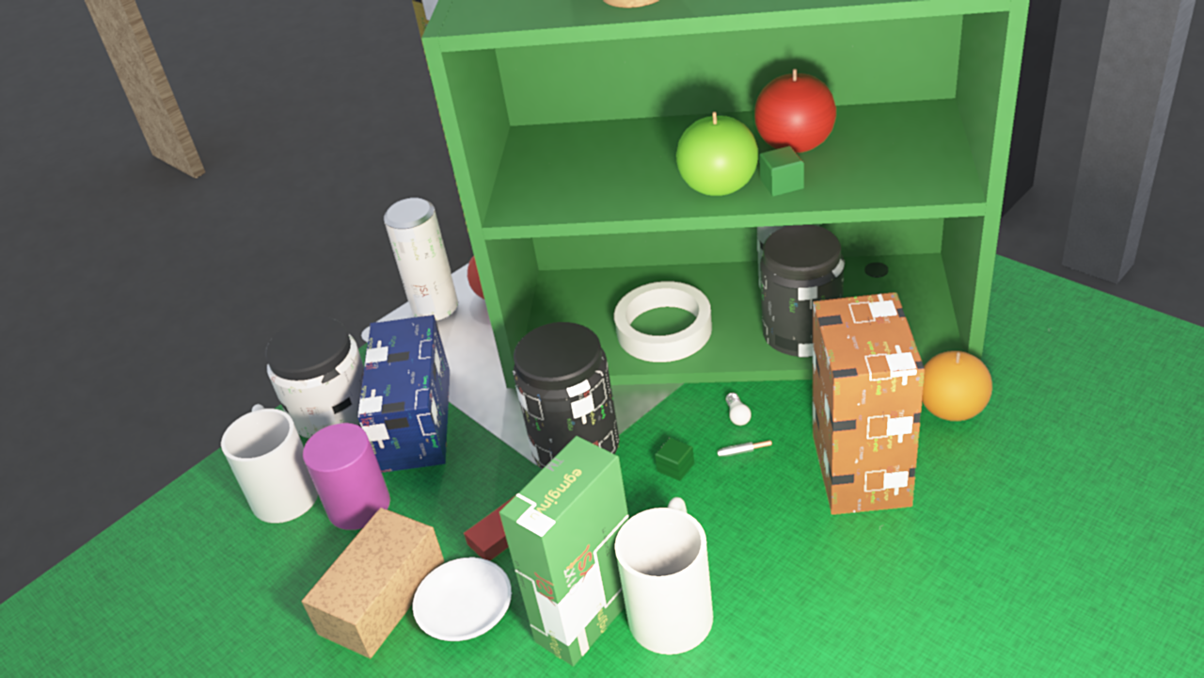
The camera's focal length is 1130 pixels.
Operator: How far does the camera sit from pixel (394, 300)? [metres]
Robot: Around 2.818 meters
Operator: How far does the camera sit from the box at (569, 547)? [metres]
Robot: Around 0.831 meters
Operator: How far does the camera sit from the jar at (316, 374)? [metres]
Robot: Around 1.077 meters
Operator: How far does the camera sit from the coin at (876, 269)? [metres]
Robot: Around 1.204 meters
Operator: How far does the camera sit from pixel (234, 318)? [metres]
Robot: Around 2.842 meters
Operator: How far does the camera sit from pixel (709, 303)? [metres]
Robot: Around 1.198 meters
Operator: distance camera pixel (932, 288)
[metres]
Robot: Around 1.173 meters
